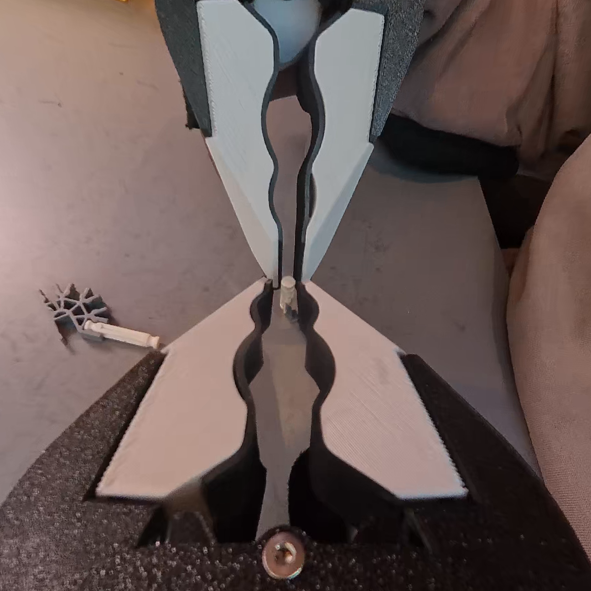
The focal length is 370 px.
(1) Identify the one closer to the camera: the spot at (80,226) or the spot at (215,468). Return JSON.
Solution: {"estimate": "spot at (215,468)"}
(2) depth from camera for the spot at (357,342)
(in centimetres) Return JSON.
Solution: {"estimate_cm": 10.1}
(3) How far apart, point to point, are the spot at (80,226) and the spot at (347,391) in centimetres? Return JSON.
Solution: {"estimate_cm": 18.2}
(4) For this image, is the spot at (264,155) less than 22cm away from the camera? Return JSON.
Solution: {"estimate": true}
